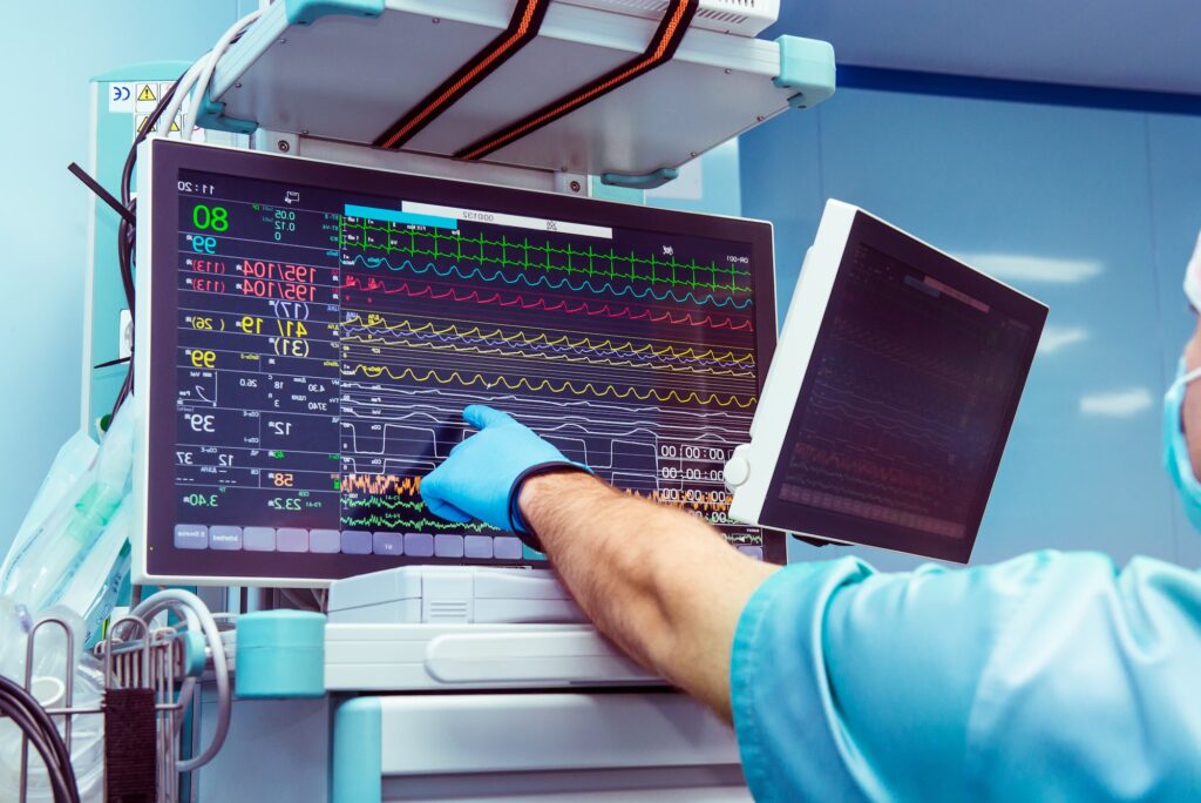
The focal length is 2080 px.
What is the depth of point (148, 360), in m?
1.514
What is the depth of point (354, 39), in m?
1.553
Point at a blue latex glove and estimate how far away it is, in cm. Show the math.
Position in the image: (488, 470)
Endpoints: (434, 513), (534, 433)
Size in pixels = √((534 − 434)² + (513 − 433)²) = 128 px
Actual size ≈ 9.4 cm
Depth = focal length × actual size ÷ size in pixels = 2080 × 9.4 ÷ 128 = 152.8 cm
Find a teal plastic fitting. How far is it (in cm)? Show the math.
Position in the image: (280, 655)
Endpoints: (235, 685), (324, 628)
Size in pixels = √((324 − 235)² + (685 − 628)²) = 106 px
Actual size ≈ 6.5 cm
Depth = focal length × actual size ÷ size in pixels = 2080 × 6.5 ÷ 106 = 127.5 cm
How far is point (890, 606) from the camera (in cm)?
115.9
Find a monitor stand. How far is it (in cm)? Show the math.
Position in the image: (453, 598)
Endpoints: (331, 595), (570, 598)
Size in pixels = √((570 − 331)² + (598 − 595)²) = 239 px
Actual size ≈ 16.1 cm
Depth = focal length × actual size ÷ size in pixels = 2080 × 16.1 ÷ 239 = 140.1 cm
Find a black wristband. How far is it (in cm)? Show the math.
Position in the image: (515, 497)
Endpoints: (516, 535), (554, 460)
Size in pixels = √((554 − 516)² + (535 − 460)²) = 84 px
Actual size ≈ 5.9 cm
Depth = focal length × actual size ÷ size in pixels = 2080 × 5.9 ÷ 84 = 146.1 cm
